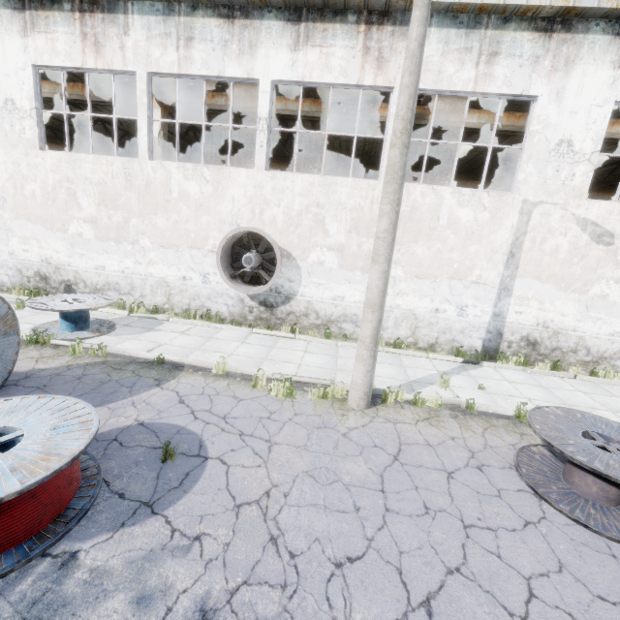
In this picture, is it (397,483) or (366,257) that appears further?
(366,257)

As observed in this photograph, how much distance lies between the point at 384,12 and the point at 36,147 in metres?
12.3

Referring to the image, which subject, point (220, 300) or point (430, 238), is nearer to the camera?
point (430, 238)

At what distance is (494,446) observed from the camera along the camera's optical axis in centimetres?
591

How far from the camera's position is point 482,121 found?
11.6m

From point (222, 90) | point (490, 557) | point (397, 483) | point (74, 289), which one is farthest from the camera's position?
point (222, 90)

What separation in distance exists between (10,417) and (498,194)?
12112mm

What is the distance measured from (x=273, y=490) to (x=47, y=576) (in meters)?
2.44

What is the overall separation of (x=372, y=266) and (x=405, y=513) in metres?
4.06

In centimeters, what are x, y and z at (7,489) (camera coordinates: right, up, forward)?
(-288, -171, 295)

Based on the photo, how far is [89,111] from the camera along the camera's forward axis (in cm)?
1061

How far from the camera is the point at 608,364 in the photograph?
1020 cm

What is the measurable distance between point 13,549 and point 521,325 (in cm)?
1246

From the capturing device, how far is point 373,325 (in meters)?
6.20

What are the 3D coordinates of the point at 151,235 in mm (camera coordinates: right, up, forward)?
(-5700, 2667, 11156)

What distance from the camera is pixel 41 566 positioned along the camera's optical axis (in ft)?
10.3

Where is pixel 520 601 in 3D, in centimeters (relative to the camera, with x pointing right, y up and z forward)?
(224, -309, 329)

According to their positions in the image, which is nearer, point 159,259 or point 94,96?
point 159,259

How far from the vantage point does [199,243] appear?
36.1 feet

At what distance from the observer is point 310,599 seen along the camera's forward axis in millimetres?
3104

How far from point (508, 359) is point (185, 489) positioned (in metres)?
10.2

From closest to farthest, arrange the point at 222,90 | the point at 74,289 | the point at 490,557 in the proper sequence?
the point at 490,557 → the point at 74,289 → the point at 222,90

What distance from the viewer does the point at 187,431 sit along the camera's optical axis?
5375mm
